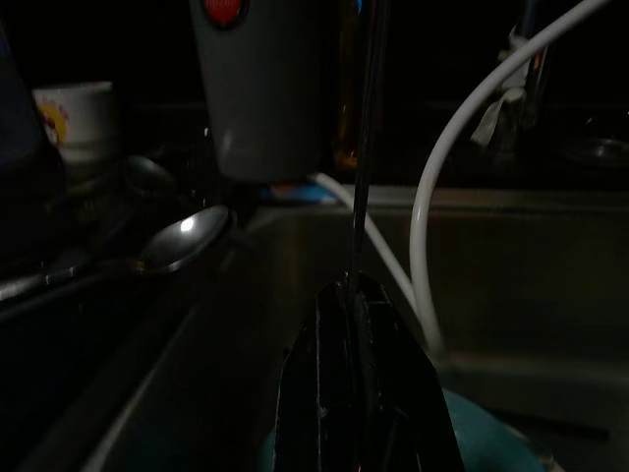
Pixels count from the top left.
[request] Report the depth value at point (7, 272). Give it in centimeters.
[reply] 24.8 cm
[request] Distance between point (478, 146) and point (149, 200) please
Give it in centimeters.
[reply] 33.4 cm
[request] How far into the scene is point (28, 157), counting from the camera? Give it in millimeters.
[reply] 457 mm
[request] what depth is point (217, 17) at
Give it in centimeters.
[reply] 32.0 cm
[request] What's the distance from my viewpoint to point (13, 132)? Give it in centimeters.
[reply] 45.0 cm
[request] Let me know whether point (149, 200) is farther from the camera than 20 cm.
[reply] yes
